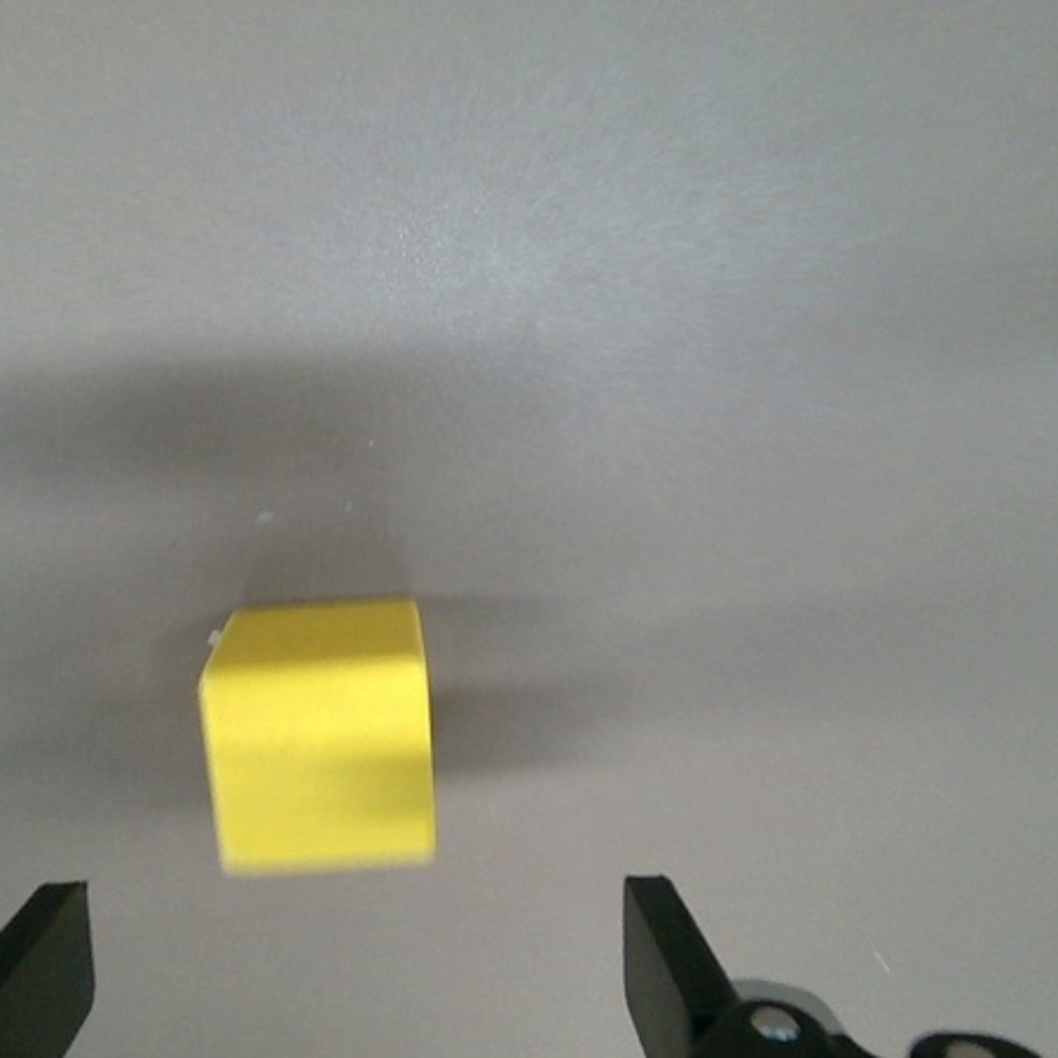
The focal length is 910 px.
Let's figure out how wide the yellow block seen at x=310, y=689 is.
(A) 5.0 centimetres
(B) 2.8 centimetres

(A)

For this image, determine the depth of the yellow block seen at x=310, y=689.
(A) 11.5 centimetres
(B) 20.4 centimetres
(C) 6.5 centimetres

(B)

